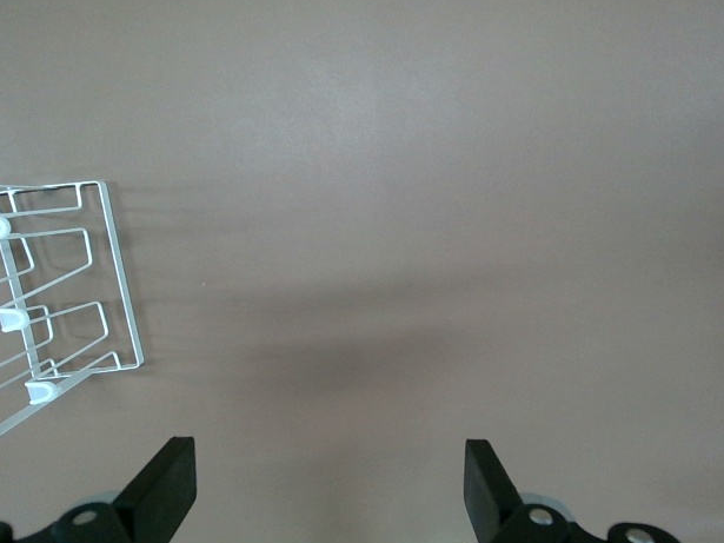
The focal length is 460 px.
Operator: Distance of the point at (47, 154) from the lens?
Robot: 51.3cm.
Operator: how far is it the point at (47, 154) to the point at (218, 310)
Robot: 25.9cm.
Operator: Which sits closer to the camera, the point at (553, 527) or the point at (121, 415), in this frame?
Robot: The point at (553, 527).
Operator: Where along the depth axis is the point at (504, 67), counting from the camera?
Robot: 50.1cm.
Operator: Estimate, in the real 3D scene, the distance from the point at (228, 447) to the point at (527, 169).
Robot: 50.7cm.
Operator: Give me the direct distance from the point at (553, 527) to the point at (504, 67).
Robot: 50.3cm.
